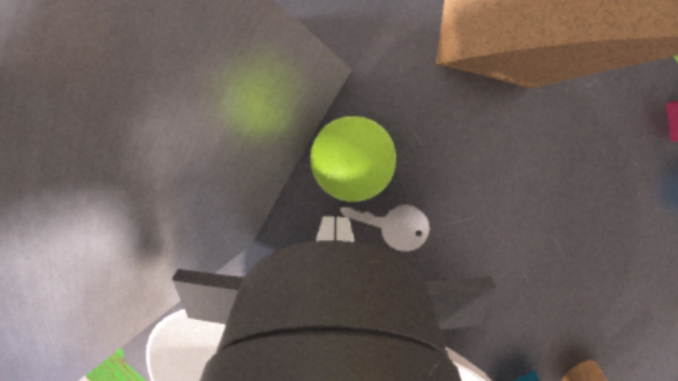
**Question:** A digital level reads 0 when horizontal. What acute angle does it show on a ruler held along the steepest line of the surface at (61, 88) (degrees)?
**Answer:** 90°

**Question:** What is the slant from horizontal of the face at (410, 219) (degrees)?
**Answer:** 0°

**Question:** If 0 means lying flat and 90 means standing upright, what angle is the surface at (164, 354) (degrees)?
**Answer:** 64°

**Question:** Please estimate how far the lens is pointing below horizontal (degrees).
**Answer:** 72°

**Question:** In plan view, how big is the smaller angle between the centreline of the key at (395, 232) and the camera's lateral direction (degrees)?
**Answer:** 4°

